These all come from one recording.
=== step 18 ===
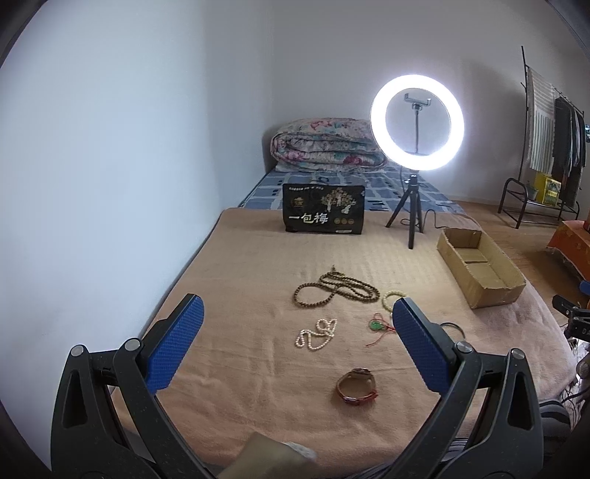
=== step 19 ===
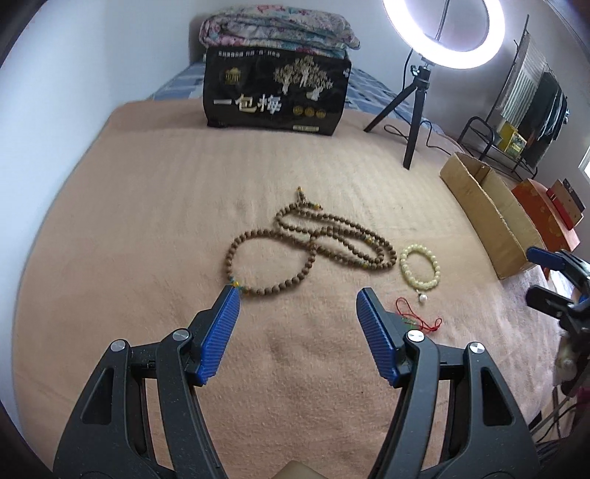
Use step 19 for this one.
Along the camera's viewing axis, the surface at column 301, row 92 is 32.4 cm out.
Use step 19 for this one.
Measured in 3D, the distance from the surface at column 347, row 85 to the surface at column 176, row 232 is 34.2 cm.
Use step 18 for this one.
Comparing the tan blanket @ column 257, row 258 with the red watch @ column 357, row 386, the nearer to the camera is the red watch.
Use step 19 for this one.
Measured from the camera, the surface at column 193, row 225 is 21.5 cm away.
